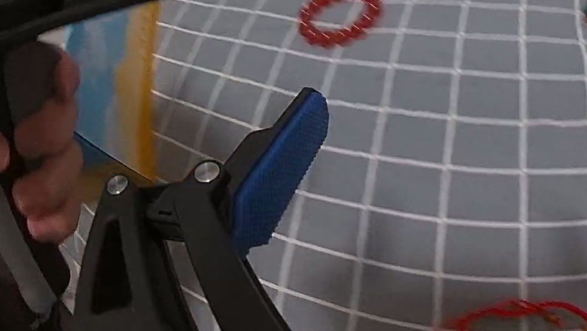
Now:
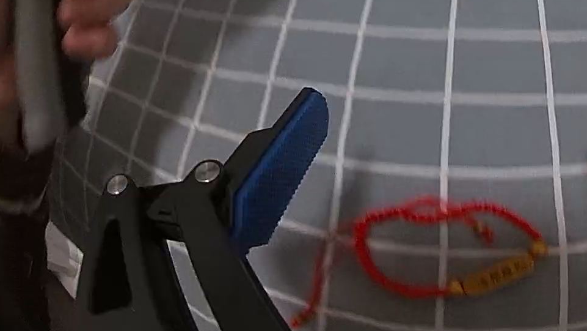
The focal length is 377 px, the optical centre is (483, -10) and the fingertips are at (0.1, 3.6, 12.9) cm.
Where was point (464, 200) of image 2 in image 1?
[539, 300]
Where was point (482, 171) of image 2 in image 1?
[550, 278]
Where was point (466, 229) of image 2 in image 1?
[541, 319]
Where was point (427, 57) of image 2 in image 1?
[504, 191]
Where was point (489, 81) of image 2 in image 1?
[553, 210]
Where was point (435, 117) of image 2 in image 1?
[514, 240]
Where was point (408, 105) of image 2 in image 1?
[492, 229]
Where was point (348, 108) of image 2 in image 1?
[441, 234]
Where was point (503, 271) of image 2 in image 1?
out of view
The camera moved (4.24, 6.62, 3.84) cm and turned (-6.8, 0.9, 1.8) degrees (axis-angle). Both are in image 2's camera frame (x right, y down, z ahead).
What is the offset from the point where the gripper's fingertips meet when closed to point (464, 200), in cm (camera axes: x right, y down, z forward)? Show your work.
In image 1: (539, 300)
Lens distortion: too large to triangulate
Estimated depth ≈ 14.3 cm
Right of the camera ≈ -0.8 cm
Down from the camera ≈ 9.0 cm
Offset = (right, down, depth) - fingertips = (-0.8, 9.0, 14.3) - (0.1, 3.6, 12.9) = (-0.9, 5.4, 1.4) cm
If I closed now, would that point be between the fingertips? no
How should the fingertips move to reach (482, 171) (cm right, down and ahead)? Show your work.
In image 1: (550, 278)
Lens distortion: too large to triangulate
Estimated depth ≈ 15.2 cm
Right of the camera ≈ -0.1 cm
Down from the camera ≈ 7.9 cm
Offset = (right, down, depth) - fingertips = (-0.1, 7.9, 15.2) - (0.1, 3.6, 12.9) = (-0.2, 4.3, 2.3) cm
If I closed now, would that point be between the fingertips? no
